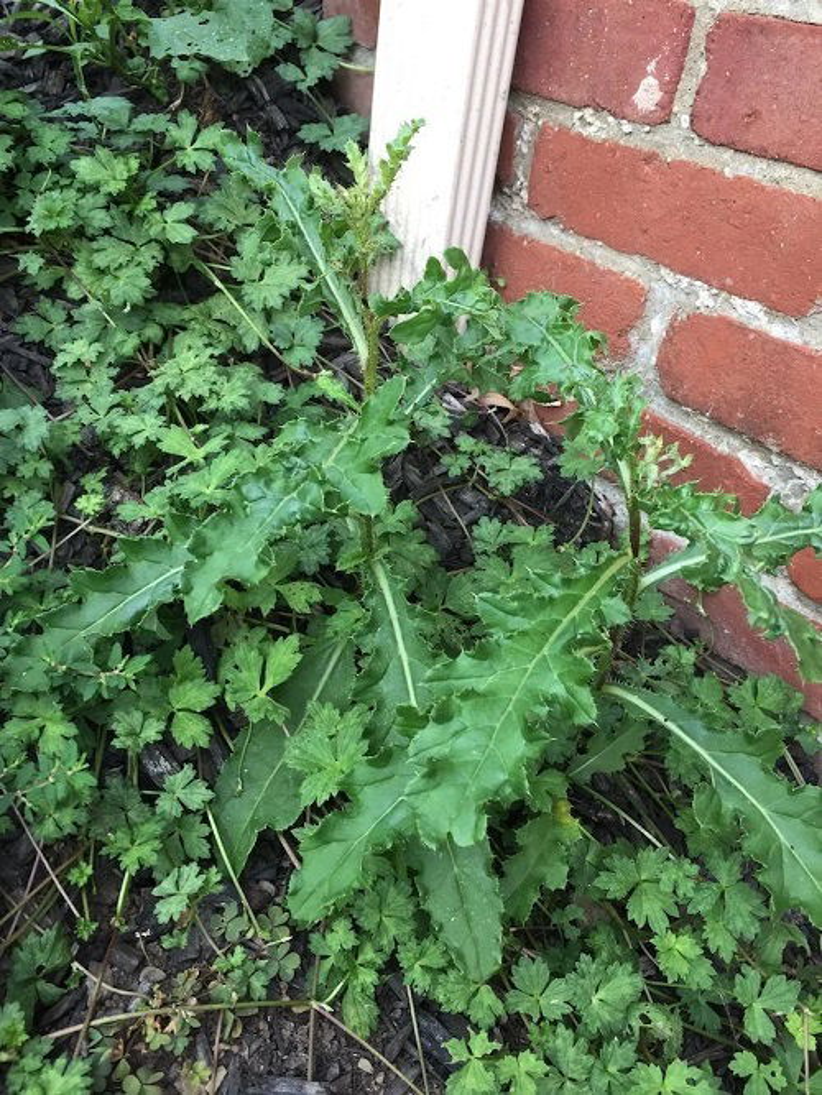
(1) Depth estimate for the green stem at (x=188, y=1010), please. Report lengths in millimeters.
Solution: Approx. 850 mm
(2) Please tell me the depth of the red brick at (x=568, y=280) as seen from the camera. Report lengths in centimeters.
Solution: Approx. 106.6 cm
